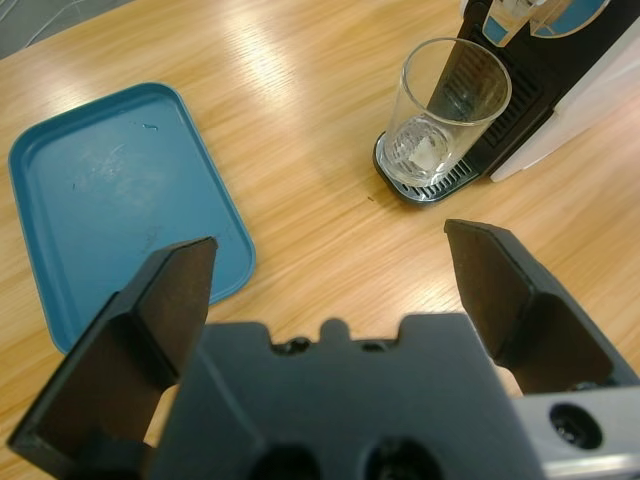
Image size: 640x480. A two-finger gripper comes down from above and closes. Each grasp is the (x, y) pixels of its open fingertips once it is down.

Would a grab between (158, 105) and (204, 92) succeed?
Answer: No

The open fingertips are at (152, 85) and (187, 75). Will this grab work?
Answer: No

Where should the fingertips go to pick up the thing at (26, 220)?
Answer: [[199, 177], [227, 165]]

